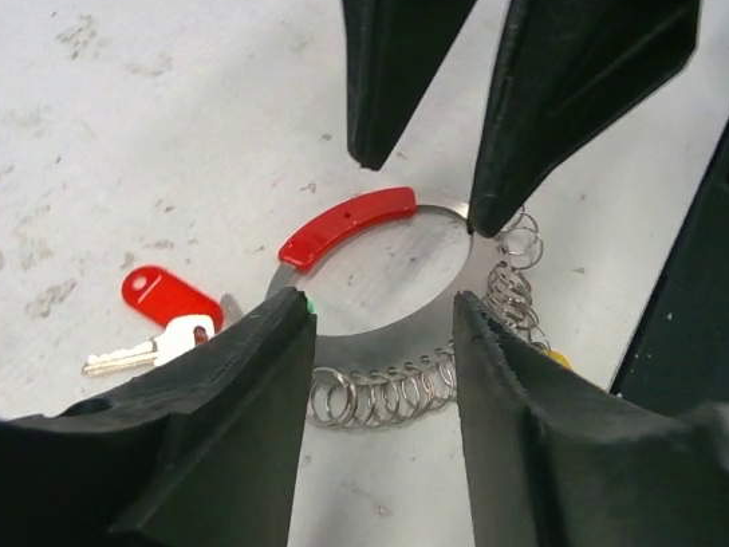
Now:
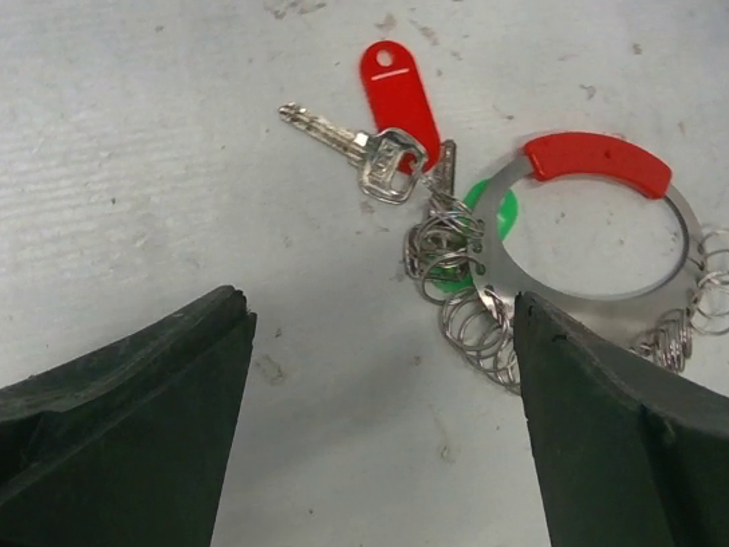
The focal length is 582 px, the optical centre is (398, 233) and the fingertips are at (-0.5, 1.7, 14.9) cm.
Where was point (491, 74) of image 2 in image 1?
[227, 233]
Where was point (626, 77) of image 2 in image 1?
[332, 158]
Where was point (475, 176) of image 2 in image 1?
[261, 303]
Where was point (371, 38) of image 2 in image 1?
[122, 277]
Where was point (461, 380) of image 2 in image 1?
[355, 445]
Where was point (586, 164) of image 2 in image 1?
[335, 232]
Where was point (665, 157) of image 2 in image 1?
[400, 182]
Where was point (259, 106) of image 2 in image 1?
[66, 380]
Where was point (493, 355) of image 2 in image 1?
[369, 410]
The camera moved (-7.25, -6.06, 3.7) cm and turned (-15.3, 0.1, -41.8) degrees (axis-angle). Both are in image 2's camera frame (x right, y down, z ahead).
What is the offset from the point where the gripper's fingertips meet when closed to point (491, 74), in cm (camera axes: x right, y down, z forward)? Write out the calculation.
Same point in image 1: (227, 233)
Lens distortion: small
With the camera's turn undone = (227, 233) rotated by (15.3, -0.1, 41.8) degrees = (318, -37)
Shift in x = 318 - 491 = -173 px
Pixels from centre = 318 - 398 = -80 px
Depth = (focal length × move right - pixels from centre × move ahead) / shift = (582 × (-7.25) - (-80) × 3.7) / (-173) = (-4219.5 - (-296)) / (-173) = -3923.5 / (-173) = 22.7 cm
Right of the camera = (x - centre x) × depth / focal length = (491 - 398) × 22.7 / 582 = 3.6 cm
Down from the camera = (y - centre y) × depth / focal length = (74 - 233) × 22.7 / 582 = -6.2 cm
From the fingertips = (right, down, depth) - fingertips = (3.6, -6.2, 22.7) - (-0.5, 1.7, 14.9) = (4.1, -7.9, 7.8) cm
Between the fingers? no
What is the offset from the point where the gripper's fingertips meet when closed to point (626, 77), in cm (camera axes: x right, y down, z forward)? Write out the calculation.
Same point in image 1: (332, 158)
Lens distortion: small
With the camera's turn undone = (332, 158) rotated by (15.3, -0.1, 41.8) degrees = (455, -24)
Shift in x = 455 - 626 = -171 px
Pixels from centre = 455 - 398 = 57 px
Depth = (focal length × move right - pixels from centre × move ahead) / shift = (582 × (-7.25) - 57 × 3.7) / (-171) = (-4219.5 - 210.9) / (-171) = -4430.4 / (-171) = 25.9 cm
Right of the camera = (x - centre x) × depth / focal length = (626 - 398) × 25.9 / 582 = 10.1 cm
Down from the camera = (y - centre y) × depth / focal length = (77 - 233) × 25.9 / 582 = -6.9 cm
From the fingertips = (right, down, depth) - fingertips = (10.1, -6.9, 25.9) - (-0.5, 1.7, 14.9) = (10.6, -8.6, 11.0) cm
Between the fingers? no
